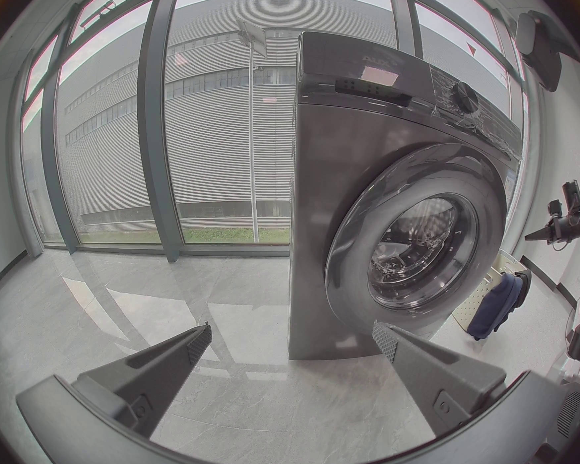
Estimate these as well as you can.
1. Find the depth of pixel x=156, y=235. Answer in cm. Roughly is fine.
110 cm
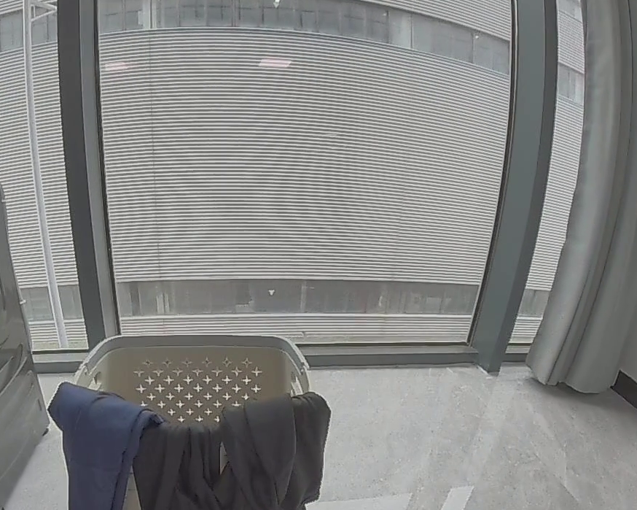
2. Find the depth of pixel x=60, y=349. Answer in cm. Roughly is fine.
114 cm
